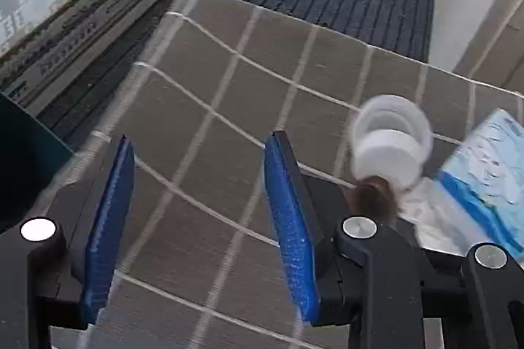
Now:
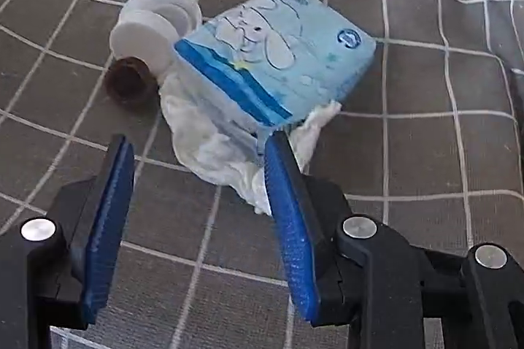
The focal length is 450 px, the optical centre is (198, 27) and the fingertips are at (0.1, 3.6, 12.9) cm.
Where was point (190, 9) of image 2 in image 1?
[414, 120]
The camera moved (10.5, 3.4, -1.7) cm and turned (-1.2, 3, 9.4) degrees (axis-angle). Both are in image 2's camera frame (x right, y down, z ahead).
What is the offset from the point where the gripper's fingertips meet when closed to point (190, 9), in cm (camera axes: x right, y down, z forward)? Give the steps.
Match in image 1: (414, 120)
Lens distortion: too large to triangulate
Depth: about 21.4 cm
Right of the camera = (x - centre x) * depth / focal length = (190 - 198) * 21.4 / 450 = -0.4 cm
Down from the camera = (y - centre y) * depth / focal length = (9 - 27) * 21.4 / 450 = -0.9 cm
From the fingertips = (right, down, depth) - fingertips = (-0.4, -0.9, 21.4) - (0.1, 3.6, 12.9) = (-0.5, -4.5, 8.5) cm
Between the fingers? no
